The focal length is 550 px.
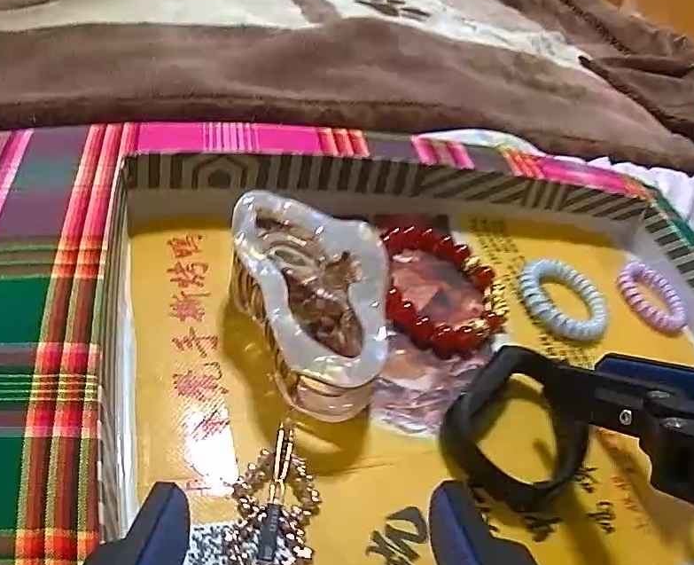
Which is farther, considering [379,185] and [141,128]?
[141,128]

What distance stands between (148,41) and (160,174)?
369 mm

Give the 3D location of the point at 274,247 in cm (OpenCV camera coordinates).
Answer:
(-2.6, -1.3, 19.7)

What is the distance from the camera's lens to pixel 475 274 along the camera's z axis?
26.1cm

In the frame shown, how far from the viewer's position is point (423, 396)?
20.4cm

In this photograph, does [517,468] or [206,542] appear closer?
[206,542]

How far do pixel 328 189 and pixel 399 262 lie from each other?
5.0 cm

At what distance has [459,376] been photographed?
21.6 cm

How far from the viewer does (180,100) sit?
409mm

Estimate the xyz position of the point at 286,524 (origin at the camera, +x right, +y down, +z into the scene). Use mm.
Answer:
(-18, 73, 154)

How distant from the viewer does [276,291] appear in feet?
0.587

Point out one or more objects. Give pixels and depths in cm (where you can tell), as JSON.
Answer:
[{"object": "brown blanket", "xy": [142, 42], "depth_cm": 50.9}, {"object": "gold filigree ornament", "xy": [270, 534], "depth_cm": 15.0}, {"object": "blue coil tie", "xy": [562, 312]}, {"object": "black band", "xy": [513, 441]}, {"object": "purple coil tie", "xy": [651, 294]}, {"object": "red bead bracelet", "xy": [438, 299]}]

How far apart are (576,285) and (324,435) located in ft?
0.568

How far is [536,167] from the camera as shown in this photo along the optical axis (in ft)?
1.298

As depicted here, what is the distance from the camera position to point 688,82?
974 mm

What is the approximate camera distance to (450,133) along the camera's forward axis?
513 mm

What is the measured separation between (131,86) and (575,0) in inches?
52.31

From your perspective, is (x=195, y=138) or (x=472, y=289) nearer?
(x=472, y=289)
